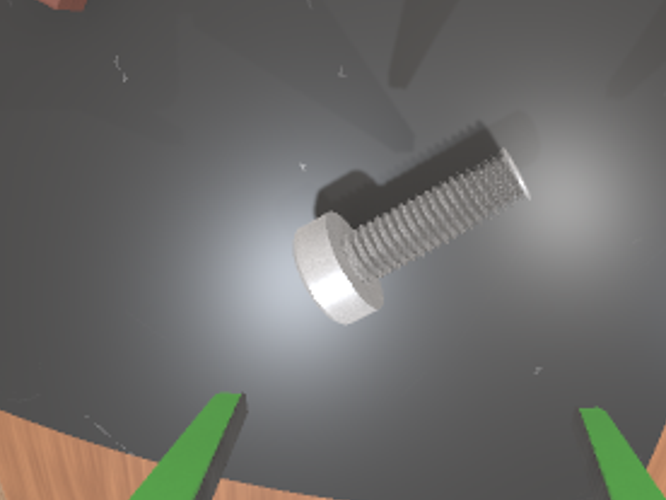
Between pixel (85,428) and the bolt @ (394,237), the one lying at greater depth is pixel (85,428).
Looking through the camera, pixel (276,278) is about 230mm away.
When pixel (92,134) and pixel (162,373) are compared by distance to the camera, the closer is pixel (92,134).
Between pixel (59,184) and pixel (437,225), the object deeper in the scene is pixel (59,184).
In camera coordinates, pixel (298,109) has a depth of 205mm.
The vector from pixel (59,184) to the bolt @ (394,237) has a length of 148mm.
